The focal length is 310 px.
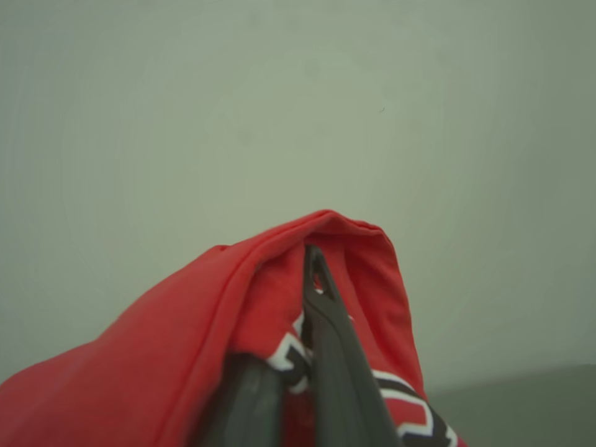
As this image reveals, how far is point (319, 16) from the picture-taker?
1.474ft

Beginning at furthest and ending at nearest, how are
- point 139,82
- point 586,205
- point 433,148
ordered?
point 586,205, point 433,148, point 139,82

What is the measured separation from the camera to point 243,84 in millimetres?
430

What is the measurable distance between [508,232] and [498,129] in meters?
0.198

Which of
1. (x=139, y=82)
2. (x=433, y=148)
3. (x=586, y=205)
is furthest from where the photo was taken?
(x=586, y=205)

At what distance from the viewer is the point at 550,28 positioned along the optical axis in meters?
0.527

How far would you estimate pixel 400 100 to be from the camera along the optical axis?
0.487 m

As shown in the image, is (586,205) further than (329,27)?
Yes

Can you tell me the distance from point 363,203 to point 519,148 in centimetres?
32.7

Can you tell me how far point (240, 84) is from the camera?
0.429 metres

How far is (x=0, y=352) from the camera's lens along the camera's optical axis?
0.414m

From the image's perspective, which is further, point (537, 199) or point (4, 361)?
point (537, 199)

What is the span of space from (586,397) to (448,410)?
1.024 ft

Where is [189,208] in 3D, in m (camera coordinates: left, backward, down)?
(0.155, -0.443, -0.022)

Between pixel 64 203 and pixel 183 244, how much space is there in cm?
15.8

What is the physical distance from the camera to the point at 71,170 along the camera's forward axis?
40.4 centimetres

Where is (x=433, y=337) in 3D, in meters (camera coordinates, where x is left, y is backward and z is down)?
(-0.270, -0.567, 0.227)

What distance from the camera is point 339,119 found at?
0.466m

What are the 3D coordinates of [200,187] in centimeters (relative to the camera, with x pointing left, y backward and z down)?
(13.8, -44.2, -5.2)

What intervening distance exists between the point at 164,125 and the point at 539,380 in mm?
862

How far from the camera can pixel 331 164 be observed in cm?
47.5

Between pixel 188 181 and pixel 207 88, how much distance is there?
12.8 cm
